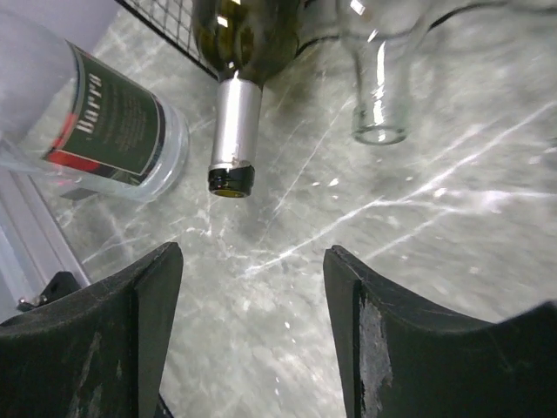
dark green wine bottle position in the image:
(238,104)
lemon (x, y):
not in view
